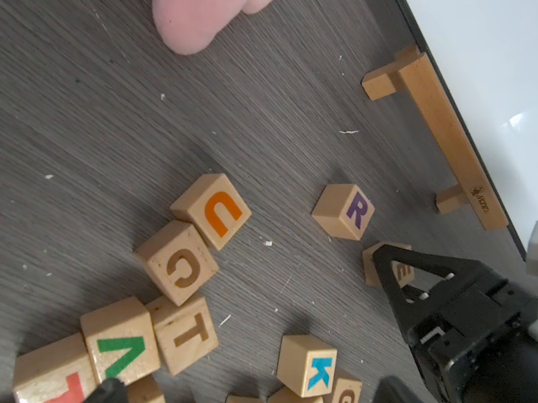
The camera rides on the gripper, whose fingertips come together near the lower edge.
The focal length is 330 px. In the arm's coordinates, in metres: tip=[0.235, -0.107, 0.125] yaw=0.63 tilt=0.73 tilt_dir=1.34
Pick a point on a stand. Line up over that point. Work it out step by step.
Stand: at (443, 134)
Where the gripper would land: (150, 319)
Error right in the picture ≈ 0.230 m
Error up in the picture ≈ 0.103 m
Picture right, in the arm's axes = (cos(yaw), sin(yaw)) = (cos(0.63), sin(0.63)) = (0.808, 0.589)
Picture up, in the arm's axes = (-sin(yaw), cos(yaw)) = (-0.589, 0.808)
Move = error right × picture right + error up × picture up = 0.230 × (0.808, 0.589) + 0.103 × (-0.589, 0.808) = (0.125, 0.219) m
New position = tip + move = (0.235, -0.107) + (0.125, 0.219) = (0.360, 0.112) m
Distance to move = √(0.125² + 0.219²) = 0.252 m
Lined up before the move (within 0.02 m)? 0.252 ≥ 0.02, so no
